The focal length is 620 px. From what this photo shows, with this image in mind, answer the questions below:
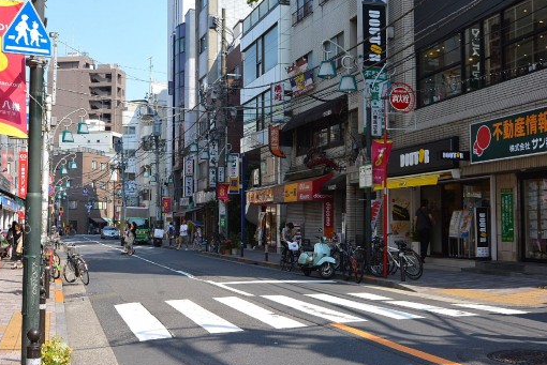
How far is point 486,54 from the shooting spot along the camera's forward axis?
63.7 ft

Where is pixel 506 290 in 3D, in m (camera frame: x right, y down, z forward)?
(5.45, 2.53, 14.40)

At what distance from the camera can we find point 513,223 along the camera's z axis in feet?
59.0

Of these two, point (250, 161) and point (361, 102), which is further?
point (250, 161)

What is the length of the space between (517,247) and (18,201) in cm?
3908

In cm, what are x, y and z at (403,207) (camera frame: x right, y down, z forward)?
(514, 97, 2429)

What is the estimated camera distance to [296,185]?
31.1 m

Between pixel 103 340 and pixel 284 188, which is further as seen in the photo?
pixel 284 188

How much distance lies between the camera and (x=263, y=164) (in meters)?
39.9

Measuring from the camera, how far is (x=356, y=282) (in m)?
18.0

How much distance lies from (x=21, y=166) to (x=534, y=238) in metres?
25.8

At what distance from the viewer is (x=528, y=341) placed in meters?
8.24

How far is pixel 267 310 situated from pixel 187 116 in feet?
188

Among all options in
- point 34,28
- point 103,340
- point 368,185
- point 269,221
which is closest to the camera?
point 34,28

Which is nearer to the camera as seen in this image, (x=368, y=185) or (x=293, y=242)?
(x=368, y=185)

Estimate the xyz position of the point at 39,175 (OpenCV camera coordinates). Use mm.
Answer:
(-2214, -71, 5814)

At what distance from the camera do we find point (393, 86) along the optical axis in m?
20.9

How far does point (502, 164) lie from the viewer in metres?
17.8

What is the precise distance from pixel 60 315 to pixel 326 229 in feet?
65.6

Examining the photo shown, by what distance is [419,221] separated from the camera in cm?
2010

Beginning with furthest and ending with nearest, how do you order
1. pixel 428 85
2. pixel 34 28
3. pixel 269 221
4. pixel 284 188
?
pixel 269 221
pixel 284 188
pixel 428 85
pixel 34 28

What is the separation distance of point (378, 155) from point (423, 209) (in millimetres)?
2982

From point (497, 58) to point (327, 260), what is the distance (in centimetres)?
808
